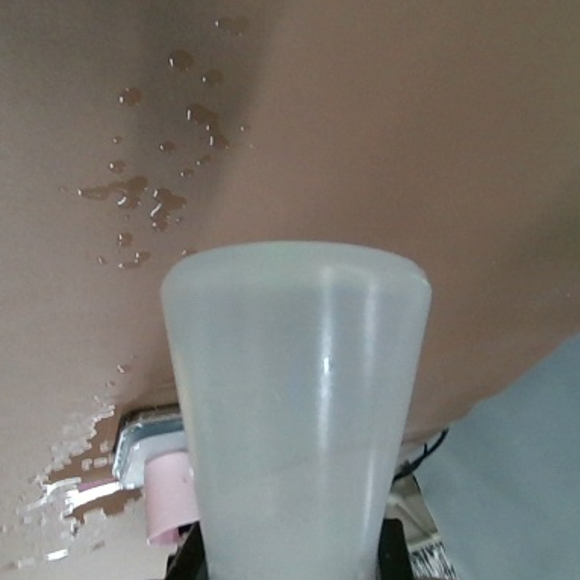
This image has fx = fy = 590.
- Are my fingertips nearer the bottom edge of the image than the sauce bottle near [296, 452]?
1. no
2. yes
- 2. yes
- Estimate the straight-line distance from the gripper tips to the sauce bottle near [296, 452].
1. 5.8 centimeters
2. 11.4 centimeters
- 1. 5.8 centimeters
